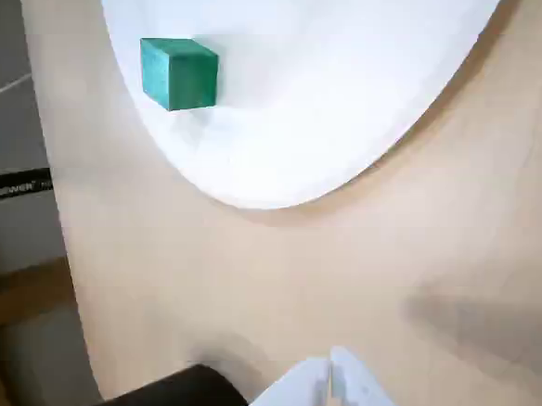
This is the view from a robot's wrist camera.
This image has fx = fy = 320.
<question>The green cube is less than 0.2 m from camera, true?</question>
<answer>Yes.</answer>
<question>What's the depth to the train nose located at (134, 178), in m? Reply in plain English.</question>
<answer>I can't see the train nose here.</answer>
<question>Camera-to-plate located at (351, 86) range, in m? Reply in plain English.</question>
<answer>0.102 m from the camera.</answer>
